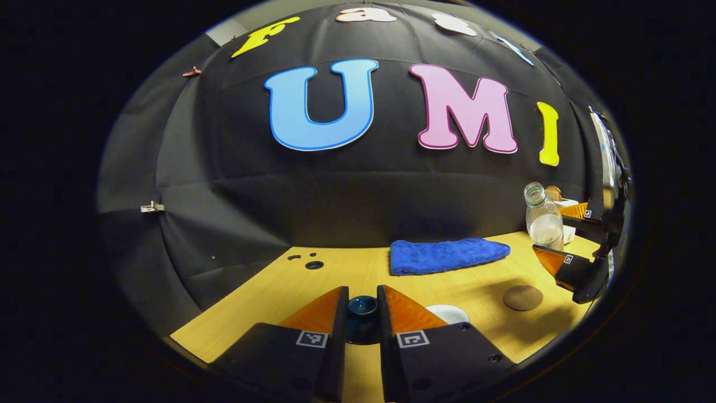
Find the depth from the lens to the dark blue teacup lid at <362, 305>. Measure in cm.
11.7 centimeters

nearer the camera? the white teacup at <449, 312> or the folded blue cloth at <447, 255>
the white teacup

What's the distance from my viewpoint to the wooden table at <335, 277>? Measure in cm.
40.5 centimeters

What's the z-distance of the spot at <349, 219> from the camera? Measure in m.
0.522 meters

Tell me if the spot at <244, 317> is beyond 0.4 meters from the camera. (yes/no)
no

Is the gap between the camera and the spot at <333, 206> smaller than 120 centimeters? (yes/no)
yes

